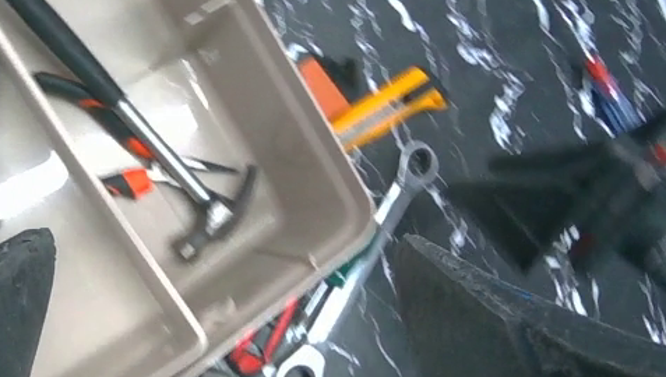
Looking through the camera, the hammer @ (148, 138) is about 38.8 cm away.
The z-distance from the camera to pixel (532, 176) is 39.0 cm.
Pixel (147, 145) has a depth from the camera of 39.0 cm.
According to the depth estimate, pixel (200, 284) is 41.7 cm from the camera.
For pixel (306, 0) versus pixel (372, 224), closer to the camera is pixel (372, 224).
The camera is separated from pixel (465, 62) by 55.0 cm.
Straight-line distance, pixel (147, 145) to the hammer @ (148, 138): 0.5 cm.
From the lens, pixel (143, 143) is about 39.1 cm away.
